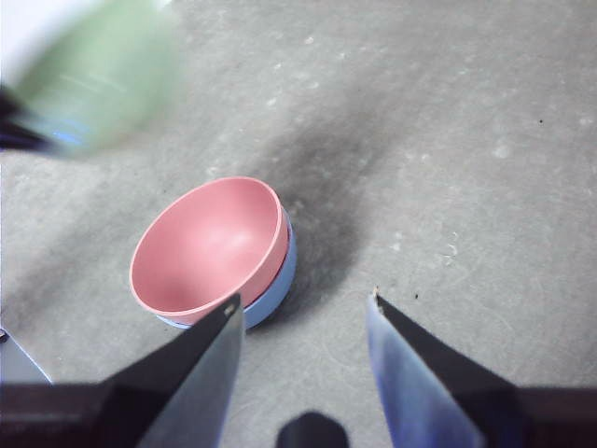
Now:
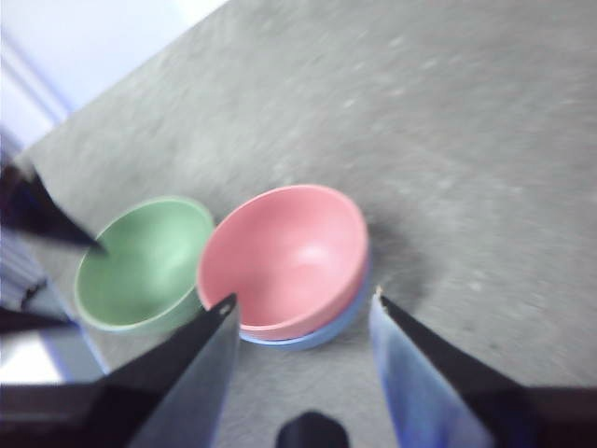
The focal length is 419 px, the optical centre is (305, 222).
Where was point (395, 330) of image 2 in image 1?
on the gripper
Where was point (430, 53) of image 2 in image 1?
[340, 46]
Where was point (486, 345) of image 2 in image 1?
[409, 297]
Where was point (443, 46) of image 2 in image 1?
[351, 38]
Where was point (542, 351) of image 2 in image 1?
[458, 293]
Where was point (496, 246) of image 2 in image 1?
[411, 209]
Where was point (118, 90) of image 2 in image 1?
hidden
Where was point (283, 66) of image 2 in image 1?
[207, 76]
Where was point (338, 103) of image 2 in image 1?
[261, 103]
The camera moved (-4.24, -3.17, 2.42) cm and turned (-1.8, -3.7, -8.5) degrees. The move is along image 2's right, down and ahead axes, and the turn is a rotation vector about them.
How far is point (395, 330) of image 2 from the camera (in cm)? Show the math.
Same point in image 1: it moves with the camera, so can't triangulate
Depth ~ 10.5 cm
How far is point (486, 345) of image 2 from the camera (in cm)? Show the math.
Same point in image 1: (409, 297)
Lens distortion: small
Without the rotation = (409, 297) rotated by (1.8, 3.7, 8.5) degrees = (426, 301)
Disparity in x = 426 - 486 = -60 px
Pixels from centre = 426 - 305 = 121 px
Depth = (focal length * move right - pixels from centre * move ahead) / disparity = (419 * (-4.24) - 121 * 2.42) / (-60) = (-1776.56 - 292.82) / (-60) = -2069.38 / (-60) = 34.5 cm
